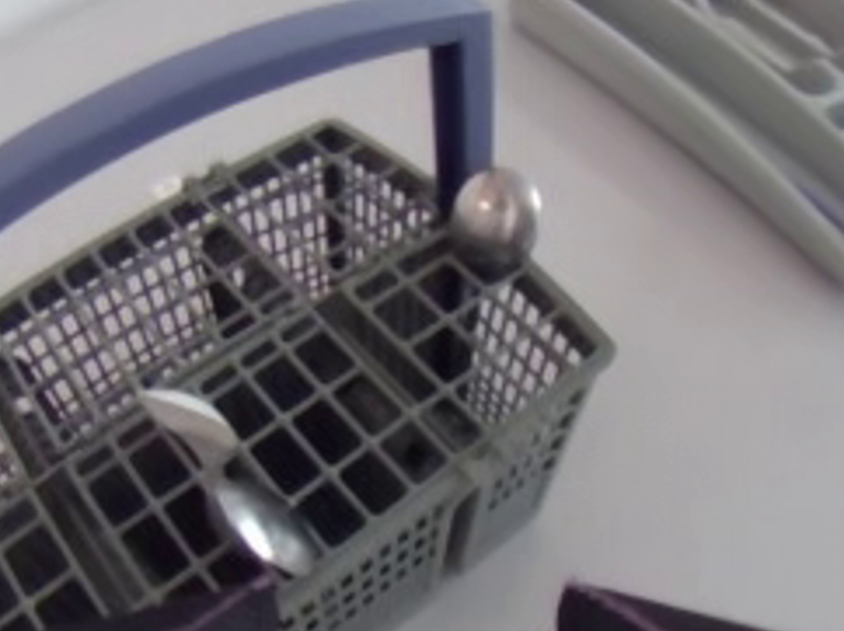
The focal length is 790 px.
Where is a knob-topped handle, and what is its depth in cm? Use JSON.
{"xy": [503, 207], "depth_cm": 23.6}
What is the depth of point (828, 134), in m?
0.438
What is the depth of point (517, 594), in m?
0.319
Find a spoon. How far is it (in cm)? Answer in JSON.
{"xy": [228, 493], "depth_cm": 18.4}
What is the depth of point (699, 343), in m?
0.392
